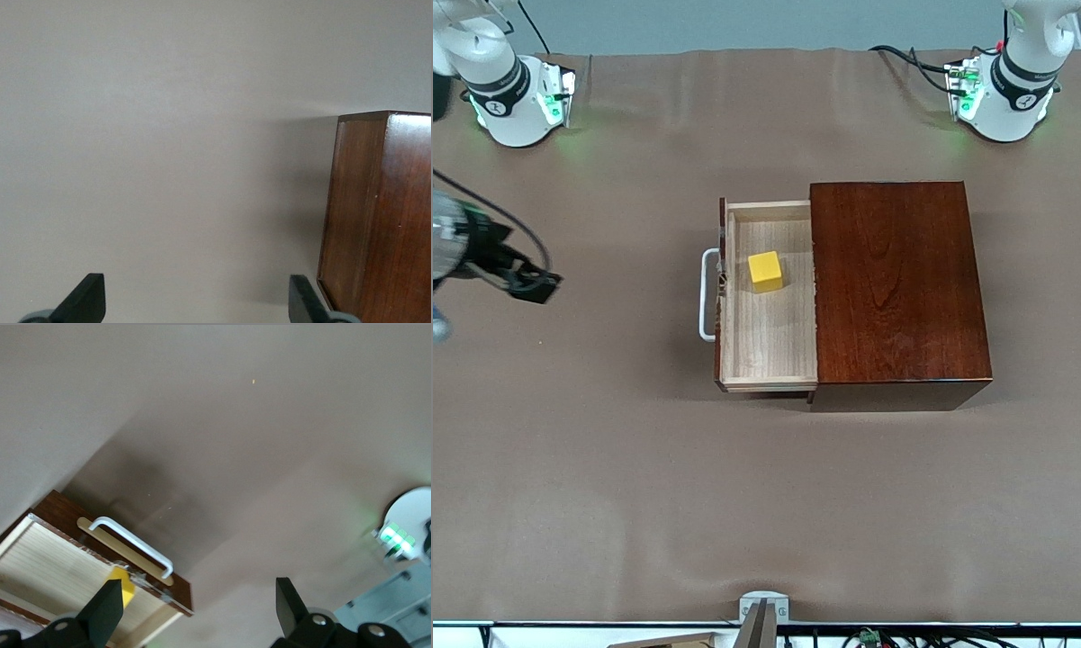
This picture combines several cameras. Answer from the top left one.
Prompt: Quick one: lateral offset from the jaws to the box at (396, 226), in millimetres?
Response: The lateral shift required before the jaws line up with the box at (396, 226) is 252 millimetres right.

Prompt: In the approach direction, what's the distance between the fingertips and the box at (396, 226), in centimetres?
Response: In the pointing direction, the distance still to close between the jaws and the box at (396, 226) is 25 centimetres.

